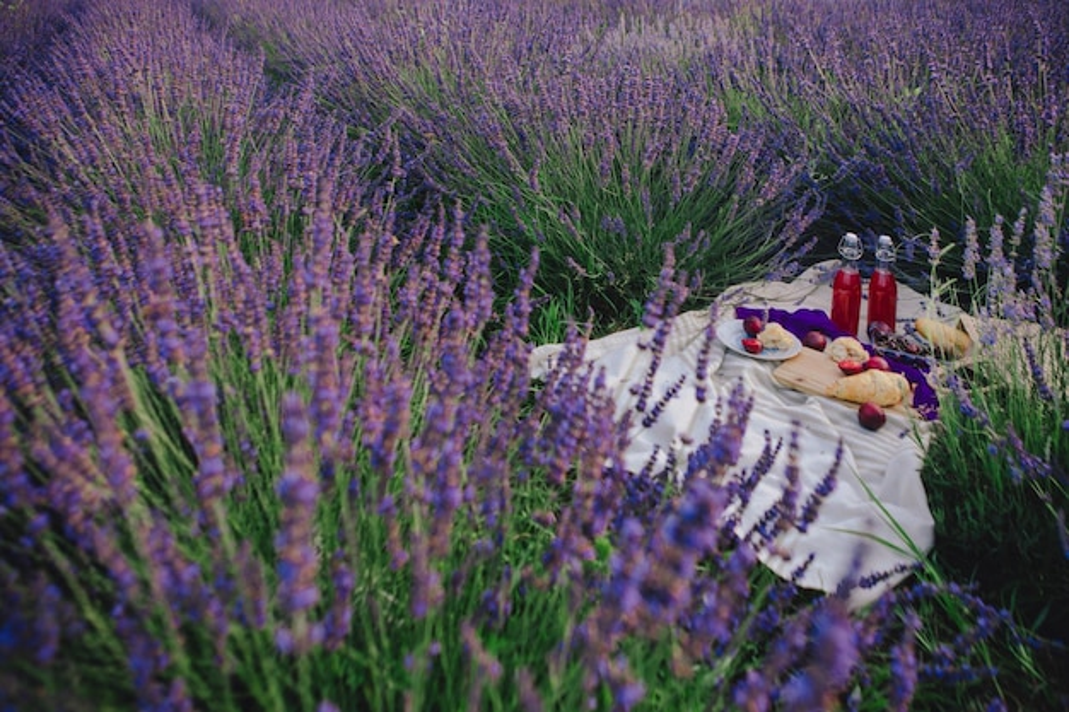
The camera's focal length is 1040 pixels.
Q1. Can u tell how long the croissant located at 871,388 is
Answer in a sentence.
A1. A ruler laid along the croissant located at 871,388 would read about 0.19 metres.

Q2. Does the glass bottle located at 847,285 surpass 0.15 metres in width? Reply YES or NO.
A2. NO

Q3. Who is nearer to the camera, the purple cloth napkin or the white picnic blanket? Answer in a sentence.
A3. Between the purple cloth napkin and the white picnic blanket, the one closer to the camera is the white picnic blanket.

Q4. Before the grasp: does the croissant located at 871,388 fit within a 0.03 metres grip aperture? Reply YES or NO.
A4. NO

